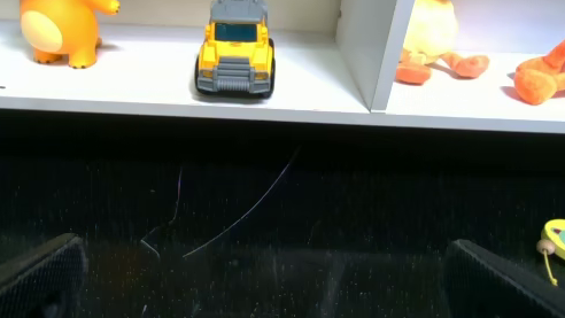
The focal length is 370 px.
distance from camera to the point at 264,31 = 28.0 cm
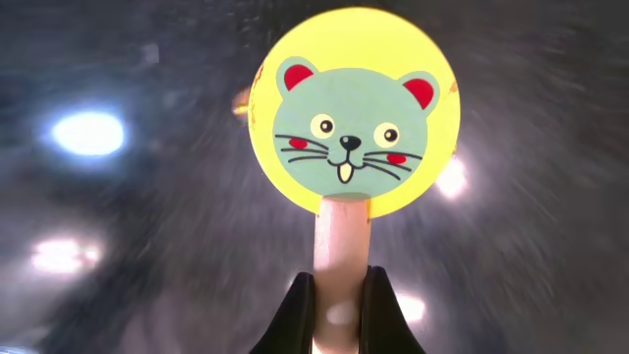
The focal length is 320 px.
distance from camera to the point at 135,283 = 23.0 cm
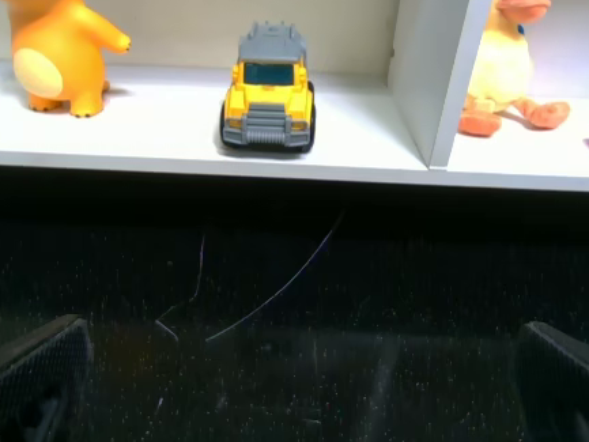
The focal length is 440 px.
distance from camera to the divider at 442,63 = 27.8 cm
